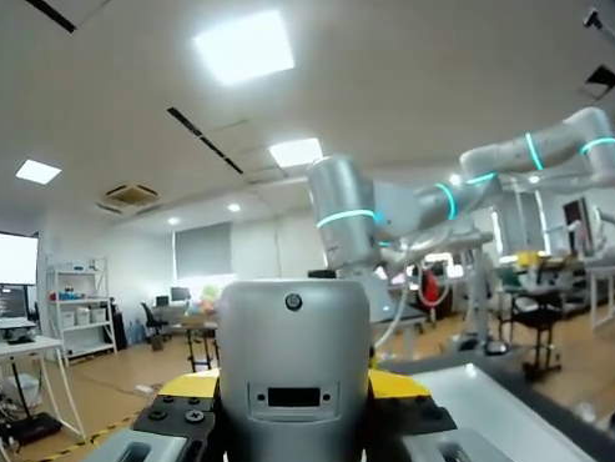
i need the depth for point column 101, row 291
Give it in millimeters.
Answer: 3705 millimeters
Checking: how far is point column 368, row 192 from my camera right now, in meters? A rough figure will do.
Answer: 0.44 meters
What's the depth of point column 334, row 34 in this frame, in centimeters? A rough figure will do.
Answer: 154 centimeters
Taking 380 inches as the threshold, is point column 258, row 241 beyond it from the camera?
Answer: no
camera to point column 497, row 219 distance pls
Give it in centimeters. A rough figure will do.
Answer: 404 centimeters
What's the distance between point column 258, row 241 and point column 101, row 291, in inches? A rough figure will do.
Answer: 130 inches
